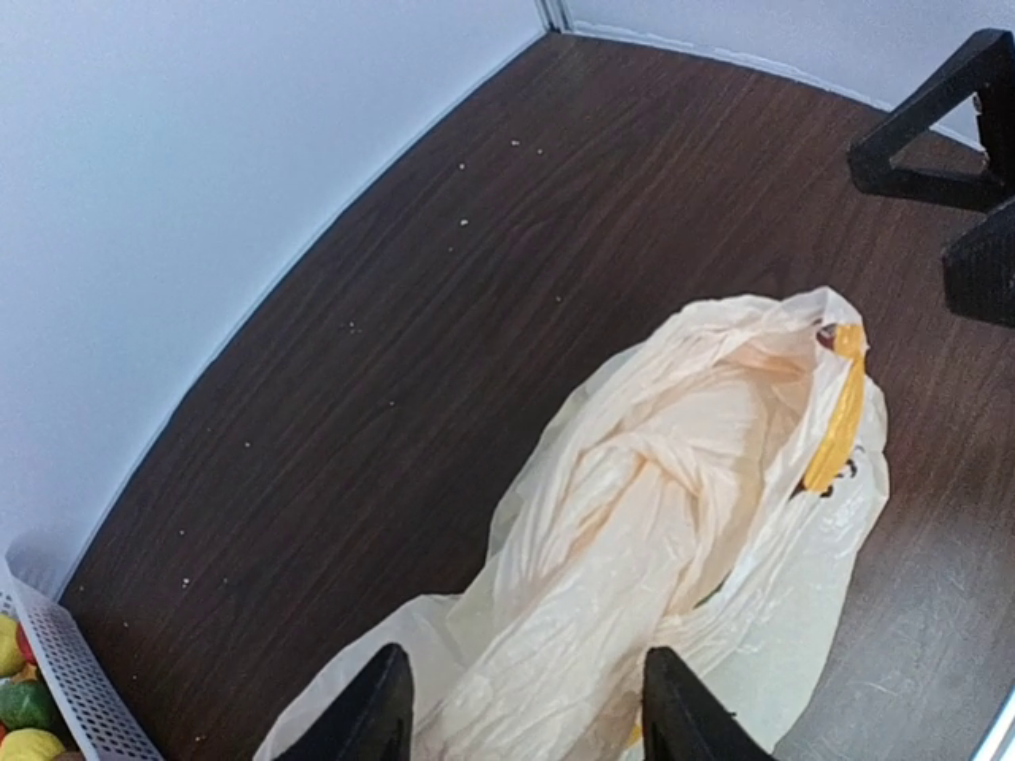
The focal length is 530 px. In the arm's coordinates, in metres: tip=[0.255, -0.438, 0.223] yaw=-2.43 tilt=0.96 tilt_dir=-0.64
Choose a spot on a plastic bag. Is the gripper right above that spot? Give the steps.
Plastic bag: pixel (671, 516)
Spot straight below the gripper: (637, 663)
Offset right in the picture ≈ 0.029 m
Offset up in the picture ≈ 0.033 m
Picture right, in the arm's axes = (cos(yaw), sin(yaw)) = (cos(-2.43), sin(-2.43)) = (-0.757, -0.653)
Picture up, in the arm's axes = (-sin(yaw), cos(yaw)) = (0.653, -0.757)
Move = offset right × picture right + offset up × picture up = 0.029 × (-0.757, -0.653) + 0.033 × (0.653, -0.757) = (0.000, -0.044) m
New position = tip + move = (0.255, -0.438) + (0.000, -0.044) = (0.255, -0.482) m
Length of the move = √(0.000² + (-0.044)²) = 0.044 m
Lined up (within 0.02 m)? 0.044 ≥ 0.02, so no
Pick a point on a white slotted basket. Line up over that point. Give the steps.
White slotted basket: pixel (107, 733)
Spot straight below the gripper: (637, 663)
Offset right in the picture ≈ -0.396 m
Offset up in the picture ≈ -0.104 m
Picture right, in the arm's axes = (cos(yaw), sin(yaw)) = (cos(-2.43), sin(-2.43)) = (-0.757, -0.653)
Picture up, in the arm's axes = (-sin(yaw), cos(yaw)) = (0.653, -0.757)
Move = offset right × picture right + offset up × picture up = -0.396 × (-0.757, -0.653) + (-0.104) × (0.653, -0.757) = (0.232, 0.337) m
New position = tip + move = (0.255, -0.438) + (0.232, 0.337) = (0.487, -0.101) m
Length of the move = √(0.232² + 0.337²) = 0.409 m
Already lined up (within 0.02 m)? 0.409 ≥ 0.02, so no
